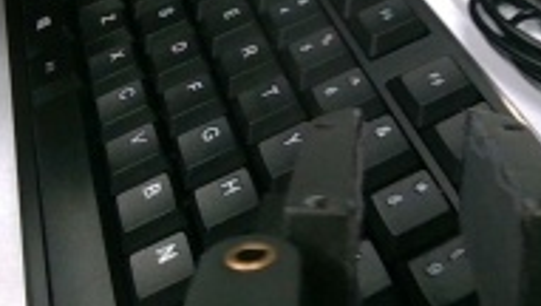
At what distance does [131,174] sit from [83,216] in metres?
0.02

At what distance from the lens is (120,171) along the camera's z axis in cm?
17.1

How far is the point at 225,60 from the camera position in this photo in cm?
18.3

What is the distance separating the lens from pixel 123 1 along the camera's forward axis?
21.9 cm

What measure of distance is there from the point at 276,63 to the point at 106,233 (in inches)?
2.52

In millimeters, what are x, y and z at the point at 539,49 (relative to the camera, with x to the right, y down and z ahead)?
(76, -29, 165)

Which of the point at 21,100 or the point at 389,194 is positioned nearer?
the point at 389,194

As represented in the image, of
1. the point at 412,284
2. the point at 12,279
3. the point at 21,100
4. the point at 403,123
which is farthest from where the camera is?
the point at 21,100

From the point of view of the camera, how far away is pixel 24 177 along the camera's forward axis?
0.607 ft

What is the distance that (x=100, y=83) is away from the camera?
0.19 metres

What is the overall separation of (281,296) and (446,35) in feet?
0.40

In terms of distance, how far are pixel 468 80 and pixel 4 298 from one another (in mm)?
137

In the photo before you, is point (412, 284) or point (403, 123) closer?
point (412, 284)

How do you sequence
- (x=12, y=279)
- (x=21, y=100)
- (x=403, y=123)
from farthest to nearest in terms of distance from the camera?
(x=21, y=100) → (x=12, y=279) → (x=403, y=123)

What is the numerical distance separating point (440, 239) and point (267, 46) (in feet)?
0.26

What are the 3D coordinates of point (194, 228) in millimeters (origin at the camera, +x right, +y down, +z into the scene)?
(-18, 18, 159)

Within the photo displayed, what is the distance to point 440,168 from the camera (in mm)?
145

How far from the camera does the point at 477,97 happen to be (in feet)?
0.49

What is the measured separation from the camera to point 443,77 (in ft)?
0.51

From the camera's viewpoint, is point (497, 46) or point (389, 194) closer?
point (389, 194)

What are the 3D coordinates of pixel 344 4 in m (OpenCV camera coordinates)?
(0.023, -0.045, 0.183)

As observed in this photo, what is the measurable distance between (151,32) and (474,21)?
102mm

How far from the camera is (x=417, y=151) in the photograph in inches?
5.82
